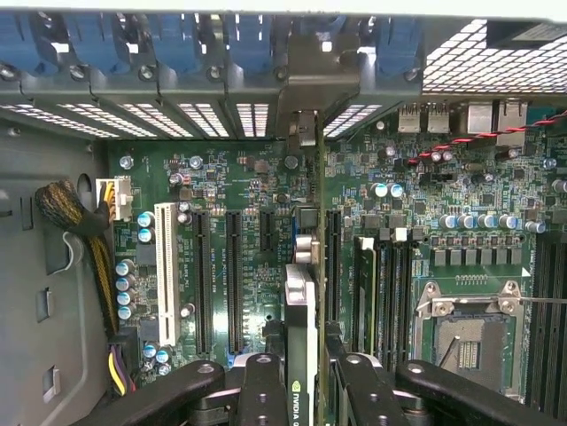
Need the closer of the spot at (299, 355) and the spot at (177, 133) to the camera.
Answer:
The spot at (299, 355).
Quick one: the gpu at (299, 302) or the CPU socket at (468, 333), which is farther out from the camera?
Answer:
The CPU socket.
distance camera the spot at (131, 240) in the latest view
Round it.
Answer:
Roughly 22 cm.
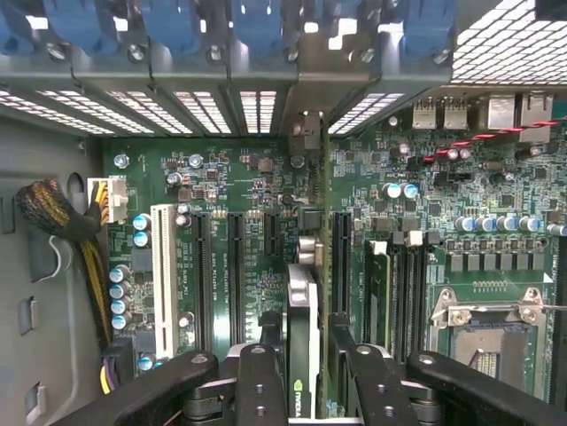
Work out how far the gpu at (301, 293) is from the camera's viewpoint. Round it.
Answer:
Roughly 14 cm.
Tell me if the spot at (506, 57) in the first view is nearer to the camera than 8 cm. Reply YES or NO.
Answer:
NO.
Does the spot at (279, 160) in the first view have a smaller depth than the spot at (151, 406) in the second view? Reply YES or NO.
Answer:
NO.
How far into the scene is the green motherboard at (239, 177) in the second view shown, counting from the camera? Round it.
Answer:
Roughly 20 cm.
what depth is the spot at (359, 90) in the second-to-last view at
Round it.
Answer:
Roughly 11 cm.
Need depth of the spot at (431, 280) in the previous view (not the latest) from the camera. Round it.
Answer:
Roughly 23 cm.
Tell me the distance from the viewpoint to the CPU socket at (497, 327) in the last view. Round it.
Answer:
Roughly 22 cm.
